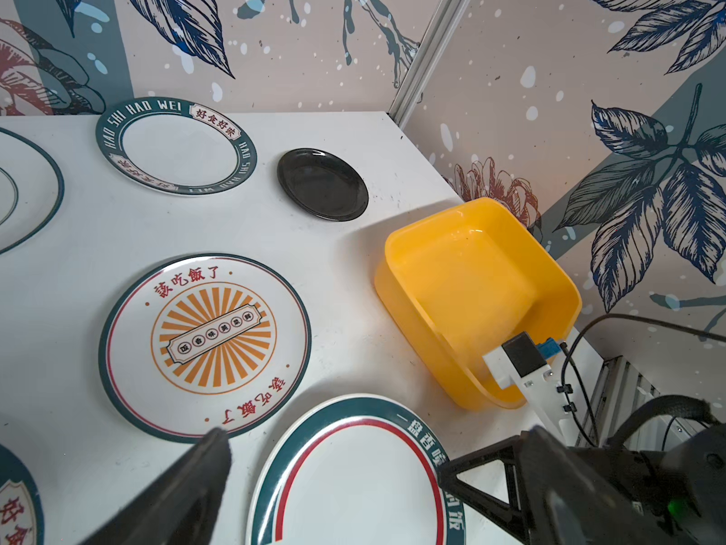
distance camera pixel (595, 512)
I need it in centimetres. 6.2 centimetres
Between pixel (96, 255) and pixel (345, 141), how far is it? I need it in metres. 0.440 metres
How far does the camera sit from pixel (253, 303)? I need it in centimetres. 35.3 centimetres
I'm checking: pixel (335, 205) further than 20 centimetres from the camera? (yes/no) yes
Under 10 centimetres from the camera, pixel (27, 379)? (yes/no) no
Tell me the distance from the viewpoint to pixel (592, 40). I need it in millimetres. 483 millimetres
